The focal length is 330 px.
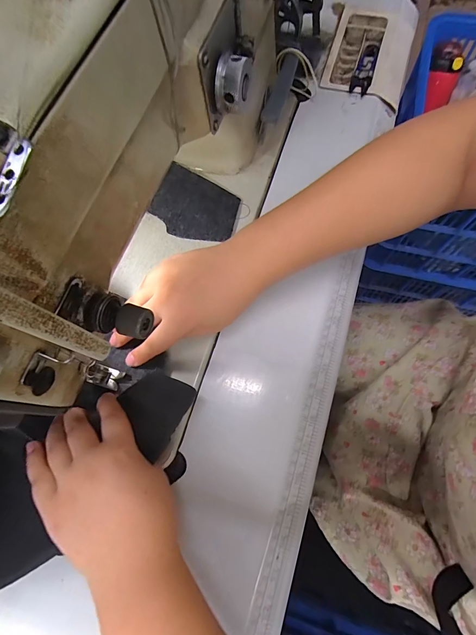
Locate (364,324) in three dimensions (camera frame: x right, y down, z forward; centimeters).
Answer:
(18.1, 1.0, 46.9)

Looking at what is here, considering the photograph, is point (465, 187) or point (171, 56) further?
point (465, 187)

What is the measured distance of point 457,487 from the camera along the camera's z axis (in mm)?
252

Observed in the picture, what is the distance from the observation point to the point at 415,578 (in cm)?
36.2

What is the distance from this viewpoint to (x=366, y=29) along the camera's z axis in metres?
0.448

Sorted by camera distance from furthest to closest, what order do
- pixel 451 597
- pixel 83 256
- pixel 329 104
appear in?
pixel 329 104 → pixel 451 597 → pixel 83 256

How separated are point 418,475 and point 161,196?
0.452 meters

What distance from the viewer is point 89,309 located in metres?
0.196

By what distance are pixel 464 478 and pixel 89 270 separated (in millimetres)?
296

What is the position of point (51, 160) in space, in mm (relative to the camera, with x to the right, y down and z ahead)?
(-77, -65, 136)

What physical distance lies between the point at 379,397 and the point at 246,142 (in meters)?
0.346

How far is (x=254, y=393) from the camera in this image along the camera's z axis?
30.4cm

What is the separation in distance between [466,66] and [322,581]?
1097mm

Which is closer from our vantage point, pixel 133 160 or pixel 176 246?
pixel 133 160

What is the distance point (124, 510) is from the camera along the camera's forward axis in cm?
21.5

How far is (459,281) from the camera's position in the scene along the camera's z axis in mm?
772

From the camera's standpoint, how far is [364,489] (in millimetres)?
394

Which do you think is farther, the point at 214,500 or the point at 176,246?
the point at 176,246

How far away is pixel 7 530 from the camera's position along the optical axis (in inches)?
9.45

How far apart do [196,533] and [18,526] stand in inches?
5.27

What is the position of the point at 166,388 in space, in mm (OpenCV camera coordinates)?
(-63, 62, 285)

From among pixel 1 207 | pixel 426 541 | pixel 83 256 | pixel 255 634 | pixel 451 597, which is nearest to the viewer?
pixel 1 207
